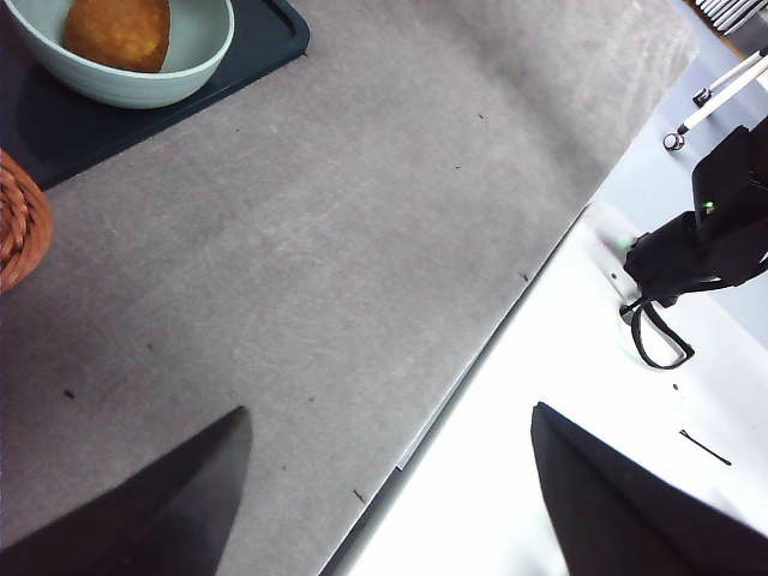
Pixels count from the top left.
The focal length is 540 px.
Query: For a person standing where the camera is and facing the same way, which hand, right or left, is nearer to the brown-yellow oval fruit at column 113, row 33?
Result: left
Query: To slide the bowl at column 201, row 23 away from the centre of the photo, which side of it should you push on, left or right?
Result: right
